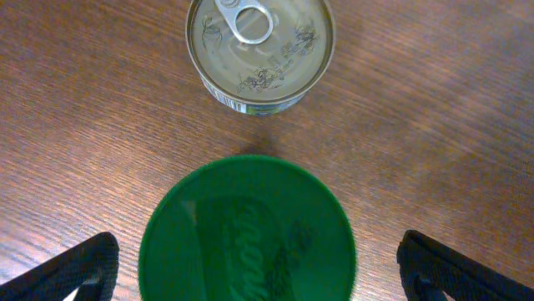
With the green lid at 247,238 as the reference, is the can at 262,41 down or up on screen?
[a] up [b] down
a

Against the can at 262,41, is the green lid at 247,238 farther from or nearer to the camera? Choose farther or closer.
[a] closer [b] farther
a

